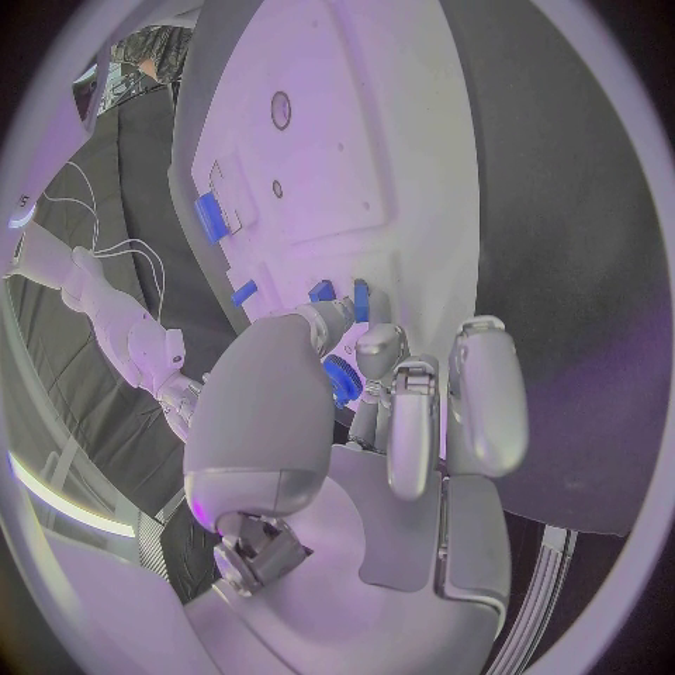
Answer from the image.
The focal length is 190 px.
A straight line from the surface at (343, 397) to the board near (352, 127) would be 225 mm long.
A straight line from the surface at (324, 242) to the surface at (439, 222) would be 90 mm long.
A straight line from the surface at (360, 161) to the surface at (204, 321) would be 1266 mm long.
